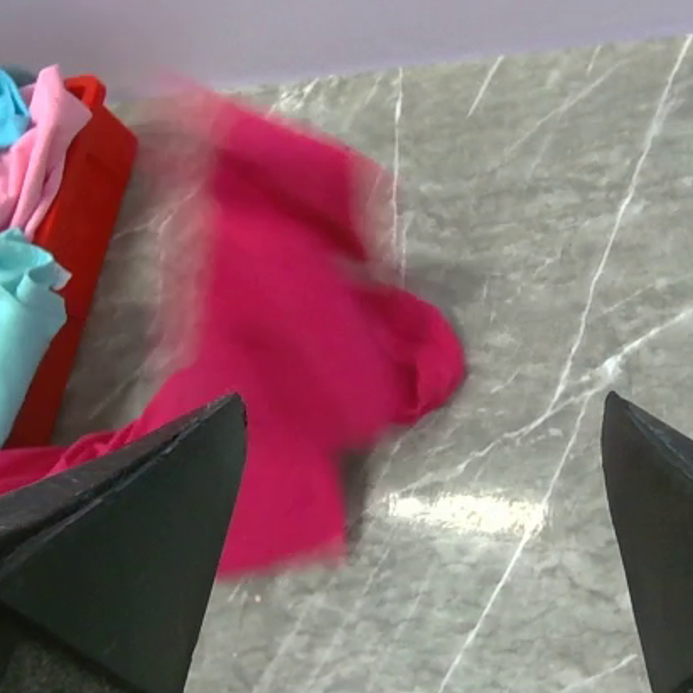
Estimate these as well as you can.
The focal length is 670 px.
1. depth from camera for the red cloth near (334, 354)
About 0.432 metres.
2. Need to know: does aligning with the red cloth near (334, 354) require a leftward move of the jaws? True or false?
True.
